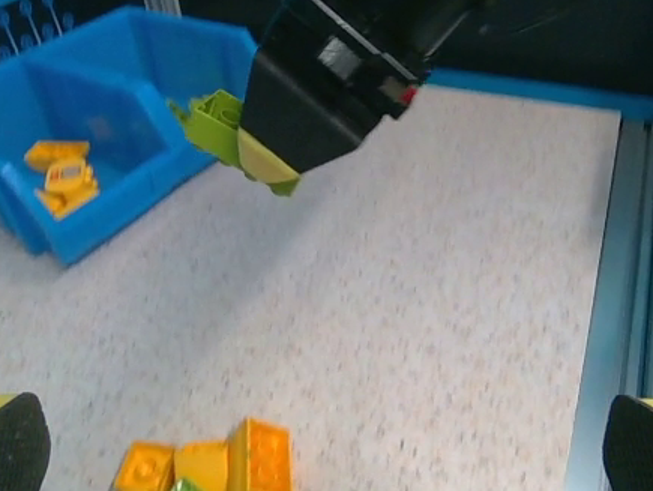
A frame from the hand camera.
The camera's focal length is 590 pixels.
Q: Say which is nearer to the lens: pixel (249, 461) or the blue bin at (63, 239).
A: pixel (249, 461)
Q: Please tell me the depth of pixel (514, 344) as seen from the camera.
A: 43.4 cm
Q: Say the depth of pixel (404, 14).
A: 22.9 cm
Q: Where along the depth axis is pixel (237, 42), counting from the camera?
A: 63.8 cm
